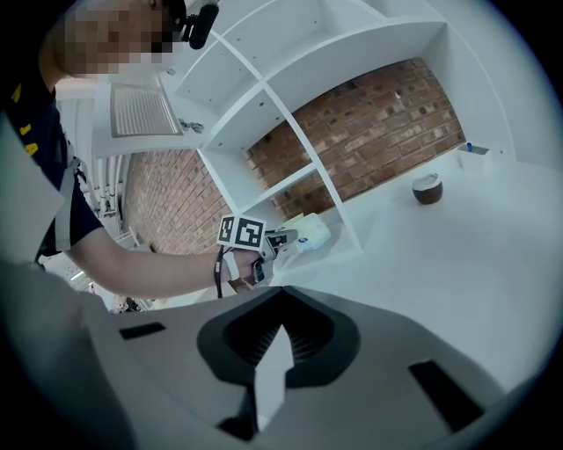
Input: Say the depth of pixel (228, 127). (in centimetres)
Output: about 33.4 centimetres
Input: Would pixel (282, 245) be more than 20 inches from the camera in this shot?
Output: no
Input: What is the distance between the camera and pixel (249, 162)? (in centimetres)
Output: about 65.5 centimetres
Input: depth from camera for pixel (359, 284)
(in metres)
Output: about 0.240 metres
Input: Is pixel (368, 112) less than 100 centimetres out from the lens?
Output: yes
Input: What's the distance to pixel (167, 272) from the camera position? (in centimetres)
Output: about 18.8 centimetres
